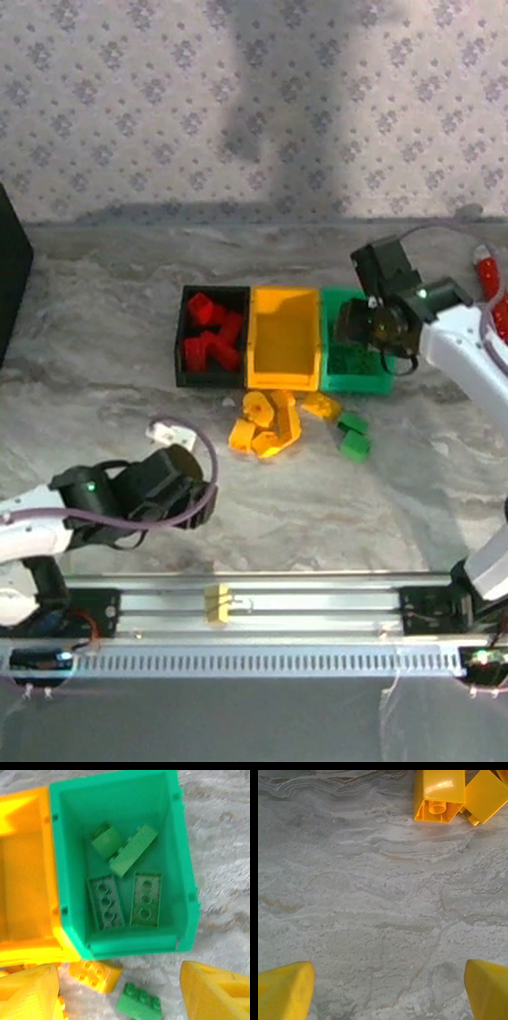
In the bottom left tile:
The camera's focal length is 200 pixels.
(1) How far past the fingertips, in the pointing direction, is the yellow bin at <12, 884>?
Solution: 7.4in
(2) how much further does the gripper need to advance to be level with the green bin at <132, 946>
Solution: 4.0in
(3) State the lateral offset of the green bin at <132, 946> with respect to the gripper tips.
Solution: 0.6in to the right
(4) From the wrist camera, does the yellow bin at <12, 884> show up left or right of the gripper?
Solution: left
